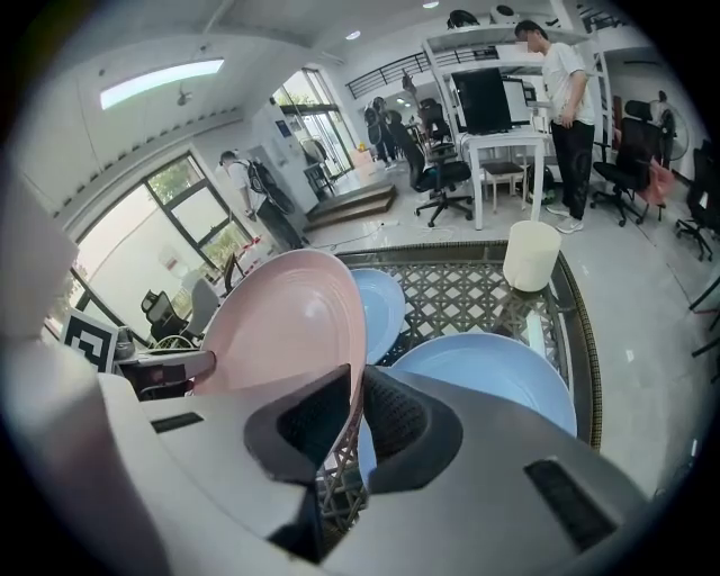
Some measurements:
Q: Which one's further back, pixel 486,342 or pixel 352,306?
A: pixel 486,342
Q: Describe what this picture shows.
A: A gripper holds a pink plate over a patterned table with blue plates and a whitish cup, in a bright workspace with desks, office chairs and people in the background.
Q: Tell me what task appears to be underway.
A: The gripper seems to be picking up or moving a plate at a table.
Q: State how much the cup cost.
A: I can't tell the cup's price from the photo.
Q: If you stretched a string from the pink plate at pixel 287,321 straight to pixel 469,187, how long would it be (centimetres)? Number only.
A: 230.0
